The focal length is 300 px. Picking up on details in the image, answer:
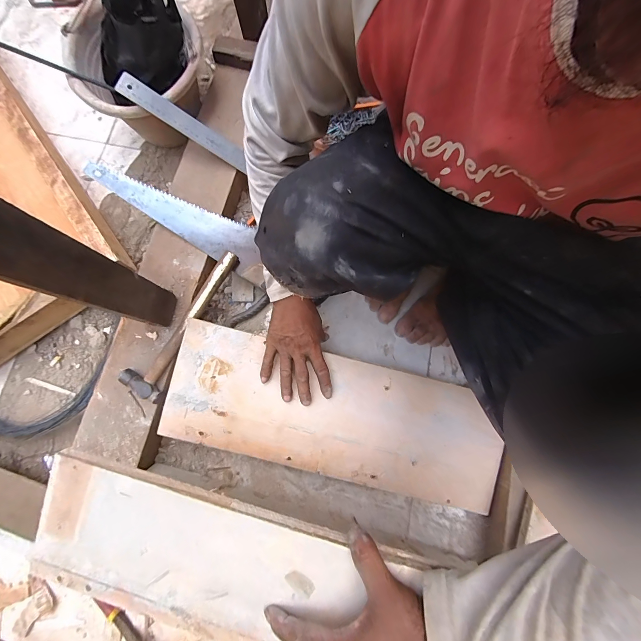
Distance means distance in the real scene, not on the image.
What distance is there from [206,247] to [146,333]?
191 mm

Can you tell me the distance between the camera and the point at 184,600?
1.027 feet

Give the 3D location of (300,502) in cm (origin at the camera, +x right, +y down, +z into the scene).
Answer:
(-3.5, 32.0, 52.8)

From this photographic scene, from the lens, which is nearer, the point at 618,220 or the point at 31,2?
the point at 618,220

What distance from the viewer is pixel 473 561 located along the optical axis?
0.503 metres

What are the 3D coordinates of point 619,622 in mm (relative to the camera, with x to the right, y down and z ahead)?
(203, 206, 204)

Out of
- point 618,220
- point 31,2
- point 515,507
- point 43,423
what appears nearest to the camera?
point 618,220

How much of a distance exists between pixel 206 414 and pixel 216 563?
0.773 ft

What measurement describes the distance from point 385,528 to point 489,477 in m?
0.198

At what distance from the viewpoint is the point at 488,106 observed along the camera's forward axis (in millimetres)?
195

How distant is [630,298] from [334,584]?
385 millimetres

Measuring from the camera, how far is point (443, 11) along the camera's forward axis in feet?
0.571

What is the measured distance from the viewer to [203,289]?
21.22 inches

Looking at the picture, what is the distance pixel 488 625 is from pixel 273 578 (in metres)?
0.194

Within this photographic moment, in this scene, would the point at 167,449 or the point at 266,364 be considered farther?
the point at 167,449

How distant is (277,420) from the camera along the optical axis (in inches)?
20.05

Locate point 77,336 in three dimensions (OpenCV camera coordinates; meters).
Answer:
(-0.493, 0.032, 0.607)

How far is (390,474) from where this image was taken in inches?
19.92

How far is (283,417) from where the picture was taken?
50.9cm

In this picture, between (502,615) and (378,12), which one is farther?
(502,615)

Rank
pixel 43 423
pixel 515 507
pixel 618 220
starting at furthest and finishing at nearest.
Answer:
pixel 43 423 → pixel 515 507 → pixel 618 220

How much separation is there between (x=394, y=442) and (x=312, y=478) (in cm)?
16.5

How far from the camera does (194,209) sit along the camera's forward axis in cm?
57.3
